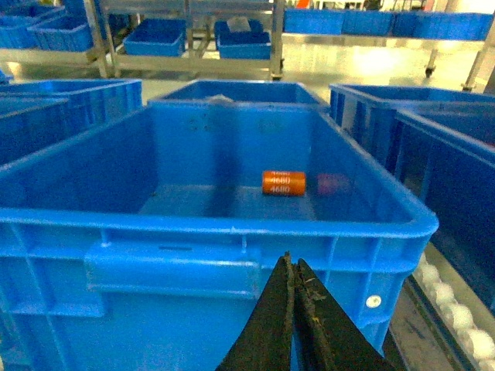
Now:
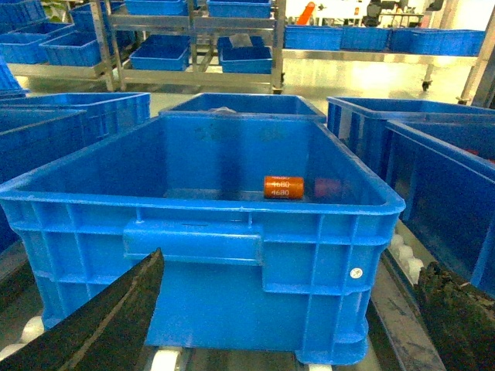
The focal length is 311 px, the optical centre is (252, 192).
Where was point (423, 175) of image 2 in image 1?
[438, 172]
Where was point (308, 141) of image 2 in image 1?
[310, 132]
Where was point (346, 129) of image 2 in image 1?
[350, 118]
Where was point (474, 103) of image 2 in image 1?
[486, 91]
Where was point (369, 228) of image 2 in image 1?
[392, 250]
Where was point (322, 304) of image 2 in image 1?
hidden
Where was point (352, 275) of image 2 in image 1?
[368, 304]
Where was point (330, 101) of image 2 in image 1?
[332, 89]
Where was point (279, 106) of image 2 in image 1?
[279, 94]
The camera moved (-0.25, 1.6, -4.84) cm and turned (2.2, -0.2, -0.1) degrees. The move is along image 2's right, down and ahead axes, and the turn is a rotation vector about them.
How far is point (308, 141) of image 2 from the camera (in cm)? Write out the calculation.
In image 1: (310, 132)
Lens distortion: small
Corrected for the turn = (310, 132) rotated by (-2.2, 0.2, 0.1) degrees = (311, 144)
Disparity in x = 311 - 308 = 3 px, too small to triangulate
Estimated depth ~ 61.7 cm
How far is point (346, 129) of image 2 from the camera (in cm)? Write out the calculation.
In image 1: (350, 118)
Lens distortion: small
Corrected for the turn = (350, 118) rotated by (-2.2, 0.2, 0.1) degrees = (350, 131)
Disparity in x = 350 - 346 = 4 px, too small to triangulate
Estimated depth ~ 84.7 cm
